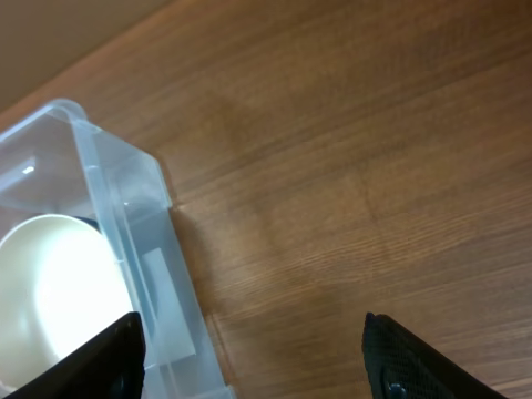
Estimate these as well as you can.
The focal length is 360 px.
[request] Is the part of the container at (55, 167) lost if only the left half of the frame is kept?
A) no
B) yes
[reply] A
[request] If the container at (55, 167) were slid straight up to the top edge of the photo, would it still be in the right half?
A) yes
B) no
[reply] B
